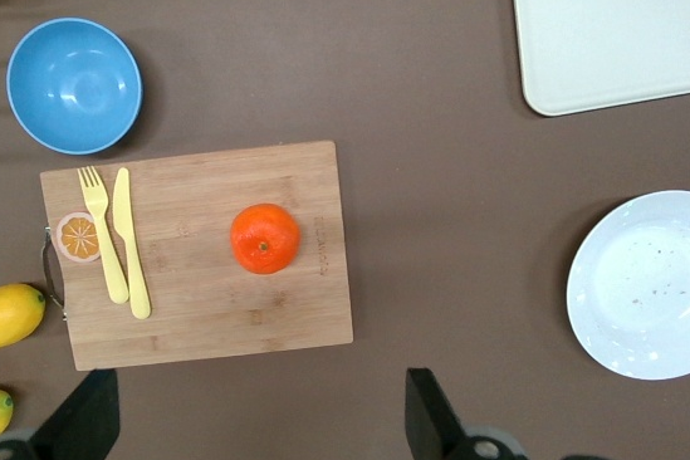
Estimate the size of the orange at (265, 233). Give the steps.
Actual size ≈ 7.2 cm
Edges: (265, 204), (265, 273)
Size in the image = 273 − 204 = 69 px
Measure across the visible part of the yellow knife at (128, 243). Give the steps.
Actual size ≈ 16.7 cm
Edges: (117, 173), (140, 318)
Size in the image = √((140 − 117)² + (318 − 173)²) = 147 px
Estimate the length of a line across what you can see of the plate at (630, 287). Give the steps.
Actual size ≈ 21.0 cm
Edges: (629, 201), (629, 376)
Size in the image = 376 − 201 = 175 px
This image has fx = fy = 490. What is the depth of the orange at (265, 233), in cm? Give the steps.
Distance from the camera = focal length × actual size / size in the image = 490 × 7.2 / 69 = 51.1 cm
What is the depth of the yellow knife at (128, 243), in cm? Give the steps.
Distance from the camera = focal length × actual size / size in the image = 490 × 16.7 / 147 = 55.7 cm
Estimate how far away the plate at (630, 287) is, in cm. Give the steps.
Distance from the camera = focal length × actual size / size in the image = 490 × 21.0 / 175 = 58.8 cm
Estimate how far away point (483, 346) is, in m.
0.583
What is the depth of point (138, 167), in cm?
53.7
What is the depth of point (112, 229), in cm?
54.4
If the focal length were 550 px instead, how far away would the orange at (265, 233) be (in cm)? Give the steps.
Distance from the camera = focal length × actual size / size in the image = 550 × 7.2 / 69 = 57.4 cm
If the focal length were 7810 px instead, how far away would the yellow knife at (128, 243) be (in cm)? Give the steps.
Distance from the camera = focal length × actual size / size in the image = 7810 × 16.7 / 147 = 887.3 cm
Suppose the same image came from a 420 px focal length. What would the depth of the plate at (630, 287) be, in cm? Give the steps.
Distance from the camera = focal length × actual size / size in the image = 420 × 21.0 / 175 = 50.4 cm
